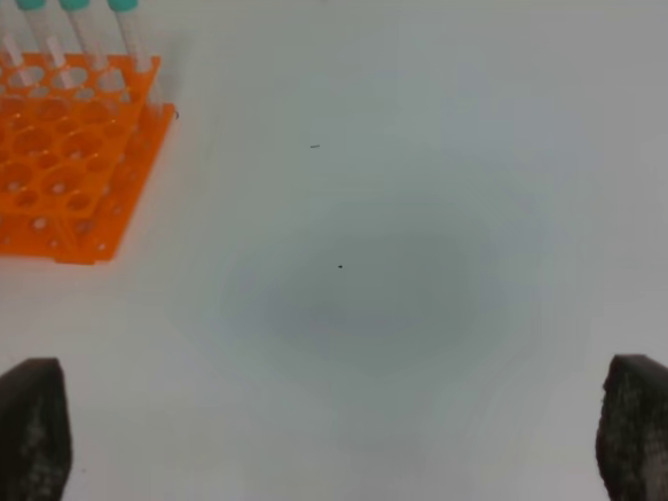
Please estimate the fingertips' distance from the rack near (42, 181).
39.2 cm
